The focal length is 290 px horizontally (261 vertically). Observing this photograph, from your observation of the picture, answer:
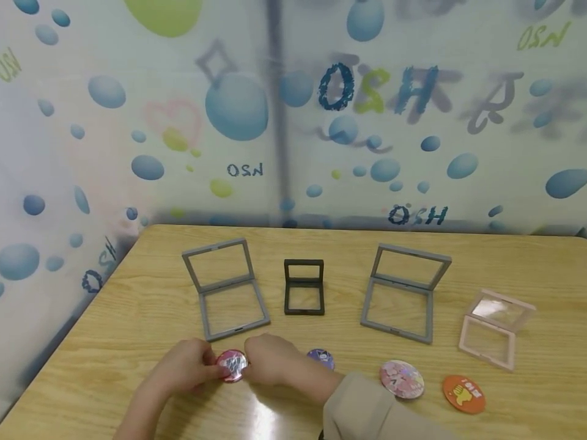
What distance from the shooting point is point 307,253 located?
60.6 centimetres

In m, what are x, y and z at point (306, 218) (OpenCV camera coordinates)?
(0.031, -0.003, 0.715)

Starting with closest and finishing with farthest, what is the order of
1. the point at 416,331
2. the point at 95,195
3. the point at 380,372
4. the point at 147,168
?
the point at 380,372 < the point at 416,331 < the point at 95,195 < the point at 147,168

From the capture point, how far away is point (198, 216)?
0.73 metres

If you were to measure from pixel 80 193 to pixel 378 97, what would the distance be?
570 millimetres

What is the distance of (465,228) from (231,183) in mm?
553

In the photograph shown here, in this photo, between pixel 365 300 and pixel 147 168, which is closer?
pixel 365 300

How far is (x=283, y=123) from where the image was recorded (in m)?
0.55

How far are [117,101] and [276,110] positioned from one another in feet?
0.97

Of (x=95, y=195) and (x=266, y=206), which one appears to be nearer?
(x=95, y=195)

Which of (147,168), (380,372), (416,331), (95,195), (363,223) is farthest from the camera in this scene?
(363,223)

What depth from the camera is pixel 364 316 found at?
19.56 inches

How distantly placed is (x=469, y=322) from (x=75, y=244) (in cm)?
67.9

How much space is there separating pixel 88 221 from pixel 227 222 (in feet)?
0.98

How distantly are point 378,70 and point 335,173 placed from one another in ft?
0.73

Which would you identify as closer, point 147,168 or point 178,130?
point 178,130

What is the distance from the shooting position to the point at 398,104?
513 millimetres

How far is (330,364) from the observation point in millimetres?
433

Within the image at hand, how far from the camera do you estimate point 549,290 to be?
1.769ft

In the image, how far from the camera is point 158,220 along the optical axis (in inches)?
28.10

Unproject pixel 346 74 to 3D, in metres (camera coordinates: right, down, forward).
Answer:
(0.092, -0.282, 0.510)

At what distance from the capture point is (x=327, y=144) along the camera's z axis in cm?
59.6

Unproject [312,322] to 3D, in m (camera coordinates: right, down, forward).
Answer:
(0.030, 0.191, 0.491)
